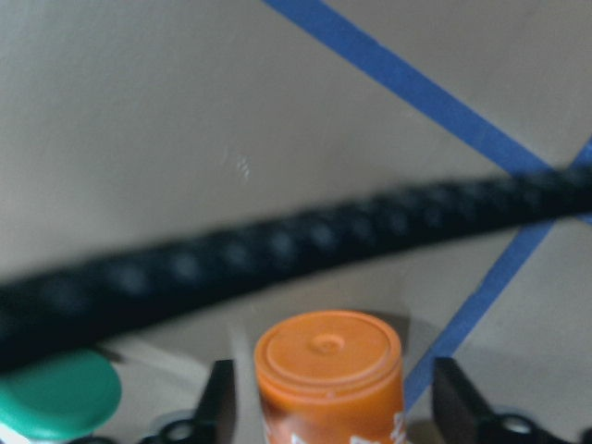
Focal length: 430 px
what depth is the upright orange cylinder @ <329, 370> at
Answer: The distance from the camera to the upright orange cylinder @ <329, 370> is 130 mm.
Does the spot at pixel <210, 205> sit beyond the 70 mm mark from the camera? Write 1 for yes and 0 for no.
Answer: 1
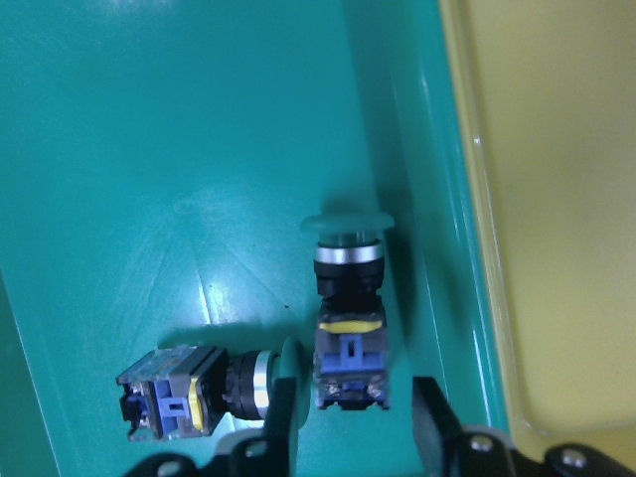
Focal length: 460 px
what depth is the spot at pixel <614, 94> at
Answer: The distance from the camera to the spot at pixel <614, 94> is 200 mm.
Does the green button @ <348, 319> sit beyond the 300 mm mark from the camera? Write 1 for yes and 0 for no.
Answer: 0
